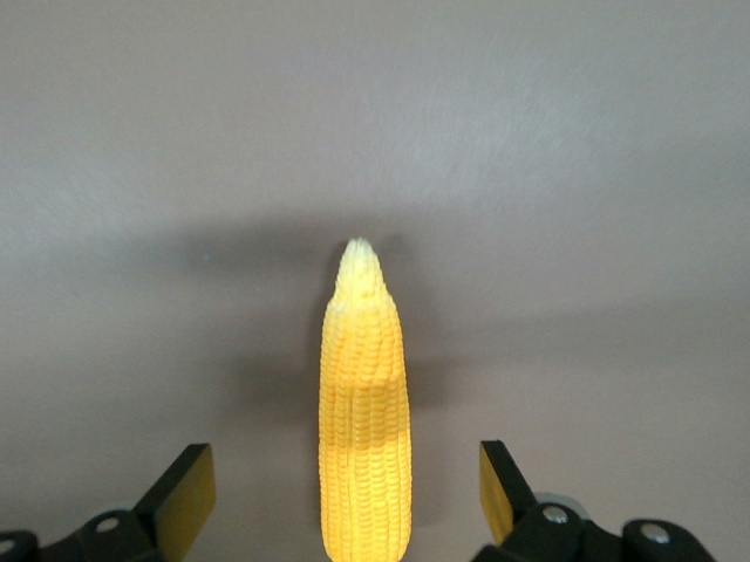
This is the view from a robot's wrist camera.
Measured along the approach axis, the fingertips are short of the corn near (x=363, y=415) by 5.4 centimeters.
